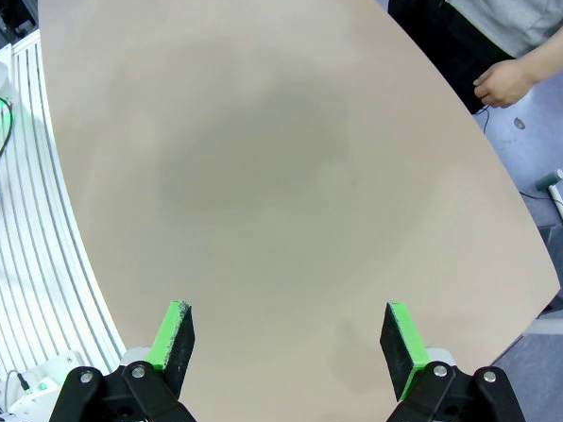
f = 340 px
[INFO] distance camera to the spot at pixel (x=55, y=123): 43.6 centimetres.
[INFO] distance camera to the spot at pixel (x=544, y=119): 160.8 centimetres.
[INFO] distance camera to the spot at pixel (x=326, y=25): 51.0 centimetres.
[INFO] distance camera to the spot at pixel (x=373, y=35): 51.2 centimetres.
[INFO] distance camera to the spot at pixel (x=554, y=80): 172.0 centimetres.
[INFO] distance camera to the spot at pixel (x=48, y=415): 34.7 centimetres.
